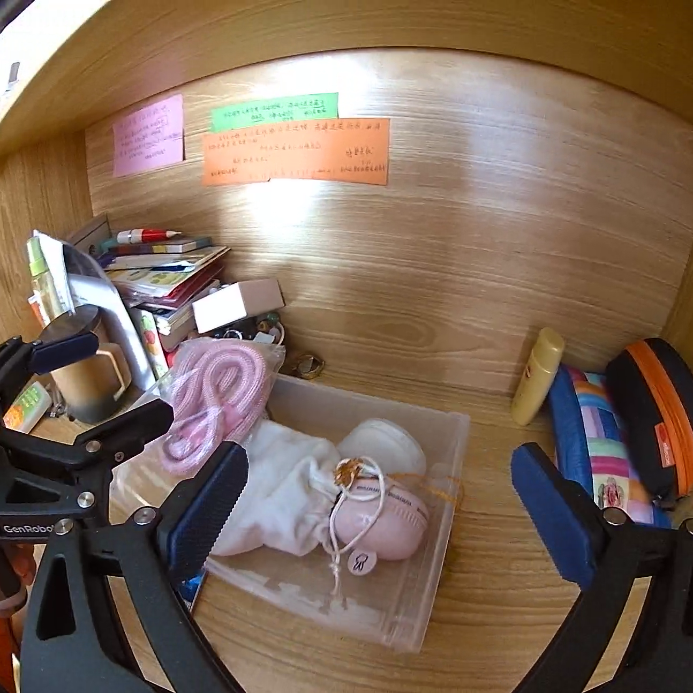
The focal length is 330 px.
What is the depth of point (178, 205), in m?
0.32
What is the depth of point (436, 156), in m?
0.24
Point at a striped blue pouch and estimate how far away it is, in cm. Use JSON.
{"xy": [591, 450], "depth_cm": 21.5}
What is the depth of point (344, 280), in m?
0.33
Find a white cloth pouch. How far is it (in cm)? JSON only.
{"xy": [287, 492], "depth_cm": 18.4}
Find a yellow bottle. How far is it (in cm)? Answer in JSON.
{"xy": [535, 383], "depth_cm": 29.0}
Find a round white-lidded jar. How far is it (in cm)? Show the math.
Pixel: (383, 444)
Edge pixels: (349, 432), (426, 461)
Apparent size = √((426 − 349)² + (461 − 432)²) = 82 px
Actual size ≈ 5.9 cm
Distance = focal length × actual size ÷ apparent size = 330 × 5.9 ÷ 82 = 23.7 cm
